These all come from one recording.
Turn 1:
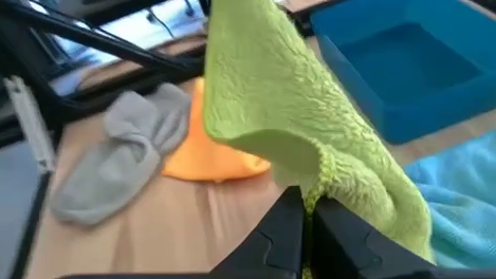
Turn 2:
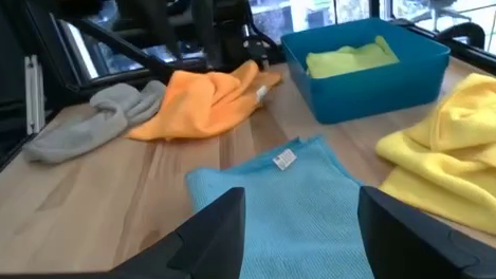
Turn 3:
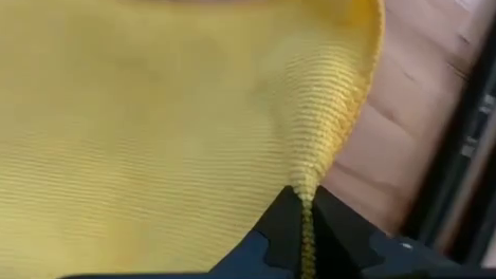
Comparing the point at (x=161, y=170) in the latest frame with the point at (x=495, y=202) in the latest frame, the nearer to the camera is the point at (x=161, y=170) in the latest frame.
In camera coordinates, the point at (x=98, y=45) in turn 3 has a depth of 18 cm.
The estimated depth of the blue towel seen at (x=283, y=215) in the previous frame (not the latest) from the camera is 31 cm.
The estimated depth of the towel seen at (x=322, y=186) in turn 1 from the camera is 10 cm.
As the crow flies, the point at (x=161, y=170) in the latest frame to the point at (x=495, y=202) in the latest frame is 26 cm.
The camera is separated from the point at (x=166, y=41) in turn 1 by 72 cm.
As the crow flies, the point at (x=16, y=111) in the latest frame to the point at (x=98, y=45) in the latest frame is 5 cm.
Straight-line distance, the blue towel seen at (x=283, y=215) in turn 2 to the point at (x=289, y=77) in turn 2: 36 cm.
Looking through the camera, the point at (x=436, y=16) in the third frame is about 24 cm away.
